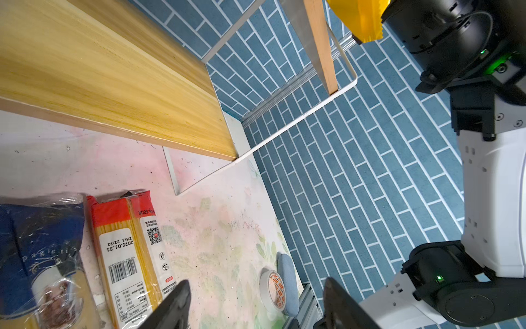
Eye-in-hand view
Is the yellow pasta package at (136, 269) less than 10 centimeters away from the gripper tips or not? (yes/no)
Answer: No.
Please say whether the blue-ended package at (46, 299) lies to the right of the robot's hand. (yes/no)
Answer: No.
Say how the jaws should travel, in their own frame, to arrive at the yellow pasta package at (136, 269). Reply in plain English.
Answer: Using the gripper's own axes, the move from the fingertips to the yellow pasta package at (136, 269) is 15.6 centimeters left, 12.0 centimeters down and 10.0 centimeters forward.
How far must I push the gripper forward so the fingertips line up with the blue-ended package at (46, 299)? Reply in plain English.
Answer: Counting only the direction the gripper points, the blue-ended package at (46, 299) is ahead of the jaw tips by 4.0 centimeters.
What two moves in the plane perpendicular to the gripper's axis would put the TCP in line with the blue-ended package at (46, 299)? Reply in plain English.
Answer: To line the gripper up with the blue-ended package at (46, 299) in its own frame, it should move 19.4 centimeters left and 8.2 centimeters down.
